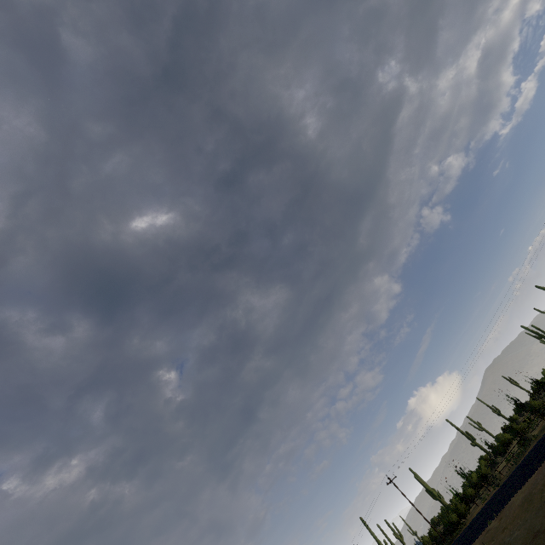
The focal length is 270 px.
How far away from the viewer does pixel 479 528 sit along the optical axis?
2161 centimetres

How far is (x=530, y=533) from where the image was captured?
12.7m

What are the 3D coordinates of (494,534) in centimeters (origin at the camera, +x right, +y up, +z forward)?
(1414, -1670, 1738)

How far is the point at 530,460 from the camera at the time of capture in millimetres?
21547

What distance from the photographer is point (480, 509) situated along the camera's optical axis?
91.7 ft

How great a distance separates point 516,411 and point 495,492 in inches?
2246

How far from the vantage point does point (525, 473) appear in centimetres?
1986

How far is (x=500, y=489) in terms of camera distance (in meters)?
25.0

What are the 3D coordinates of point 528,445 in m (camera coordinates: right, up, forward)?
(24.28, -16.44, 25.86)

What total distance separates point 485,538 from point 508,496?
3574 millimetres

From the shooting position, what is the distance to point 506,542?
14742 millimetres

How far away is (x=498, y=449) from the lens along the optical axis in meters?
39.8

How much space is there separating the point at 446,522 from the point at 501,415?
52.2m

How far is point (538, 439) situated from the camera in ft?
80.8

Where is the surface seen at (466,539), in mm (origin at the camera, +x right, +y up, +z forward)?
(16863, -23237, 23719)
